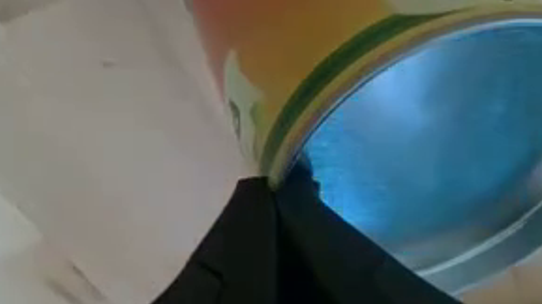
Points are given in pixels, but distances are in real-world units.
Work out how far point (274,218) is from point (276,72). About 0.033 meters
Give me the difference in range between point (162,201) and point (109,92), the first being farther. About 0.039 meters
Distance of point (12,107) from the lens? About 0.217 meters
nearer the camera? point (105,197) or point (276,72) Point (276,72)
What's the camera depth reading for point (274,218)? About 0.088 meters
Check whether the distance from the camera to point (124,154) is below 0.1 meters. (Y/N) N
